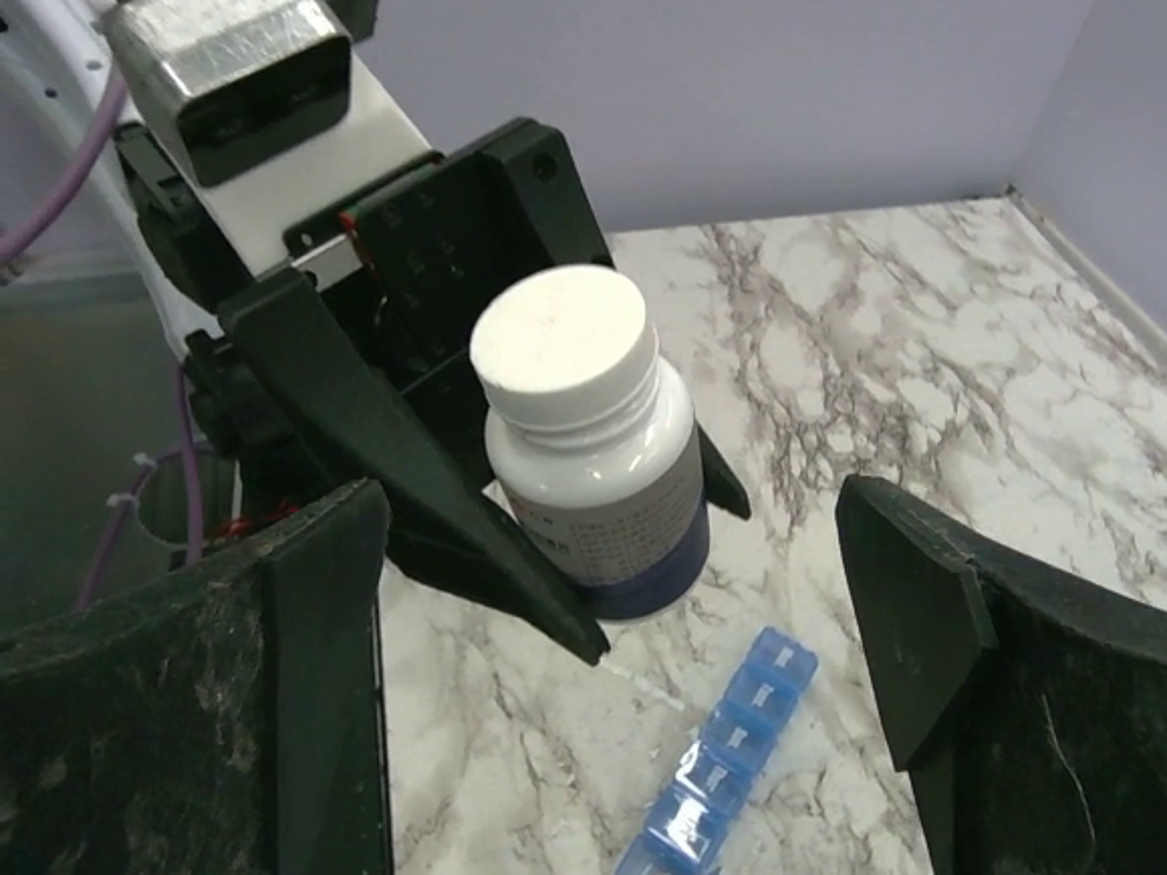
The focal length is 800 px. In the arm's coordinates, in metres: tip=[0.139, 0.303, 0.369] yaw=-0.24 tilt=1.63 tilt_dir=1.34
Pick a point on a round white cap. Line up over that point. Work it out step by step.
Round white cap: pixel (567, 341)
Going straight down, the gripper lands at: (594, 652)
Offset right in the image ≈ -0.011 m
Offset up in the image ≈ 0.031 m
Image right, in the arm's axes = (cos(yaw), sin(yaw)) = (cos(-0.24), sin(-0.24)) = (0.971, -0.238)
Image up, in the arm's axes = (-sin(yaw), cos(yaw)) = (0.238, 0.971)
Move = offset right · image right + offset up · image up = -0.011 · (0.971, -0.238) + 0.031 · (0.238, 0.971) = (-0.003, 0.033) m
New position = tip + move = (0.139, 0.303) + (-0.003, 0.033) = (0.136, 0.336) m
Length of the move = √((-0.003)² + 0.033²) = 0.033 m
Lined up already (within 0.02 m)? 0.033 ≥ 0.02, so no
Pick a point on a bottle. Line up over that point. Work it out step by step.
Bottle: pixel (589, 430)
Going straight down, the gripper lands at: (594, 652)
Offset right in the image ≈ -0.005 m
Offset up in the image ≈ 0.019 m
Image right, in the arm's axes = (cos(yaw), sin(yaw)) = (cos(-0.24), sin(-0.24)) = (0.971, -0.238)
Image up, in the arm's axes = (-sin(yaw), cos(yaw)) = (0.238, 0.971)
Move = offset right · image right + offset up · image up = -0.005 · (0.971, -0.238) + 0.019 · (0.238, 0.971) = (0.000, 0.020) m
New position = tip + move = (0.139, 0.303) + (0.000, 0.020) = (0.139, 0.323) m
Length of the move = √(0.000² + 0.020²) = 0.02000 m
Lined up already (within 0.02 m)? 0.02000 ≥ 0.02, so no
